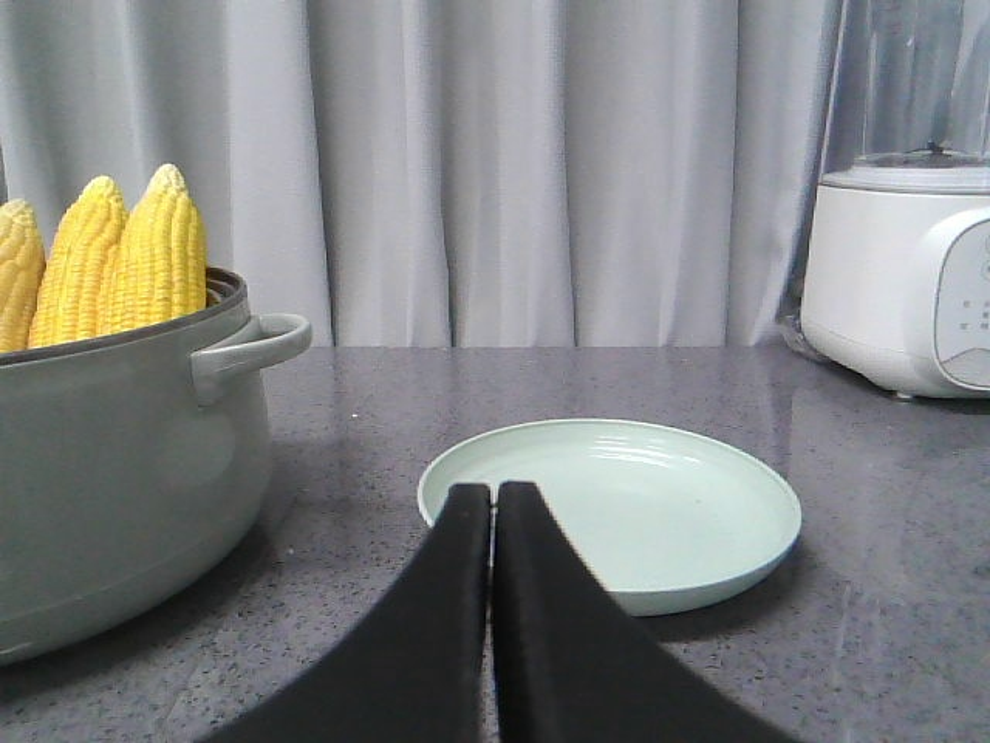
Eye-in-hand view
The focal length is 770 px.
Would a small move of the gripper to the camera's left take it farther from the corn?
No.
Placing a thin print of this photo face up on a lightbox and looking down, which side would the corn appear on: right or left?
Left.
